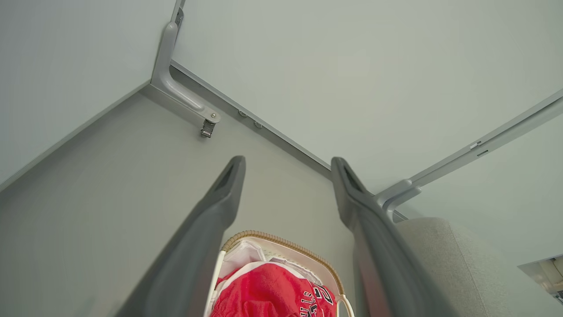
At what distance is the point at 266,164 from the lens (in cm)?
76.1

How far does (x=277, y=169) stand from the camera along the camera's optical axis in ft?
2.56

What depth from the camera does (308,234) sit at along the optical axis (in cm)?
69.1

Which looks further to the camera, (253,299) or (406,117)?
(406,117)

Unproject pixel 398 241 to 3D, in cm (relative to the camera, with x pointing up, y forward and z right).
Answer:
(-2.8, 6.5, 3.5)

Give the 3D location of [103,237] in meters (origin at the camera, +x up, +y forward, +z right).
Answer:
(-0.166, 0.399, -0.346)

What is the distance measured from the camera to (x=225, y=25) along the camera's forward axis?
57.8cm

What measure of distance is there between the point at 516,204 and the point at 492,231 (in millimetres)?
213

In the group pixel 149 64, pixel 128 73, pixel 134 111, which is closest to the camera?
pixel 128 73

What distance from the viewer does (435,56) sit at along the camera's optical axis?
1.793ft

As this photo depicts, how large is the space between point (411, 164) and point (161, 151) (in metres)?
0.83

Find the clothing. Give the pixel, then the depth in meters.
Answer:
(264, 290), 0.377 meters

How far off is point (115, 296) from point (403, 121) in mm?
833

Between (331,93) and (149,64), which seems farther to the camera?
(331,93)

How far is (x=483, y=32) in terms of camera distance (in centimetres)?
49.1

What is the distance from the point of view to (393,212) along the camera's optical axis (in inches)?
38.24

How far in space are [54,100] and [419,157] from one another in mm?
962

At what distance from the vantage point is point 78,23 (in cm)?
27.0
